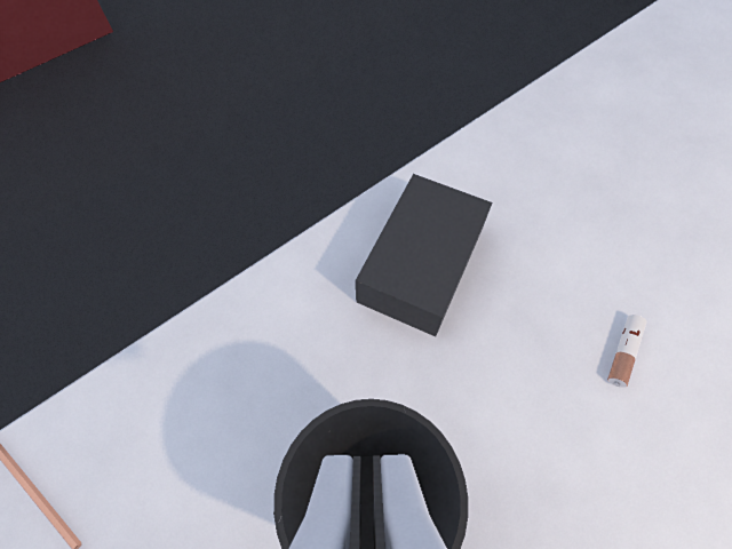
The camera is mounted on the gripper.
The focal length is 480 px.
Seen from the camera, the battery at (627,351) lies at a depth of 28 cm.
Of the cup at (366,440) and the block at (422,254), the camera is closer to the cup.
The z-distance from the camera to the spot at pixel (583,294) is 30 cm.
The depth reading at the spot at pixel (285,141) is 124 cm.
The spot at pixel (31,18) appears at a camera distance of 128 cm.
